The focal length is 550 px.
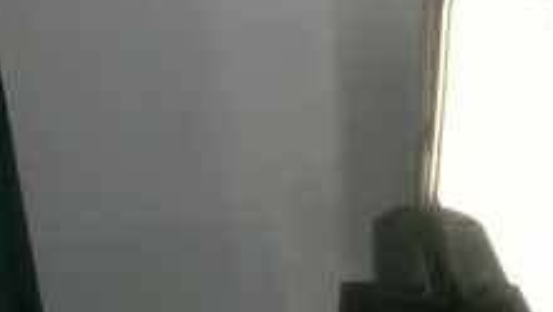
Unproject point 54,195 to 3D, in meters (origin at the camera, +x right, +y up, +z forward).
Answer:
(-0.052, -0.010, 0.140)

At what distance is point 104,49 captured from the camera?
0.138m

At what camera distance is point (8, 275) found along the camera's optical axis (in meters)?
0.190

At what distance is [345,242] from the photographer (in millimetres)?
138

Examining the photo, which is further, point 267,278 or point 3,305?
point 3,305

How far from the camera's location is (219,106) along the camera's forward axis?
0.450 ft

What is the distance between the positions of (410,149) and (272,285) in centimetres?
4.9

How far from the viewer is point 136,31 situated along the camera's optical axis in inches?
5.39

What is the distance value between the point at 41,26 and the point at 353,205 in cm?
8.3

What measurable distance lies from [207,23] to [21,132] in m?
0.050

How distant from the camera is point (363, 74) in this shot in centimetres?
13.5

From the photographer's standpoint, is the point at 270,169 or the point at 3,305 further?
the point at 3,305

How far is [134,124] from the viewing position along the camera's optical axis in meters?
0.139

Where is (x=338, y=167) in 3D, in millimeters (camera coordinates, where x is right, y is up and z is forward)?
(16, -3, 137)

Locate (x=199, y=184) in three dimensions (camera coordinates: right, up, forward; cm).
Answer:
(-1.8, -0.7, 13.9)

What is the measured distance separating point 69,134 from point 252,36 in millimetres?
49

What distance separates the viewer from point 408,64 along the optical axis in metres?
0.134

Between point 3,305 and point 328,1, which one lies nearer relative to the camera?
point 328,1

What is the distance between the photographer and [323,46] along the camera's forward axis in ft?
0.443

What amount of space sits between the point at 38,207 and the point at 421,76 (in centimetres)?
9.7

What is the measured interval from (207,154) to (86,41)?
37 mm
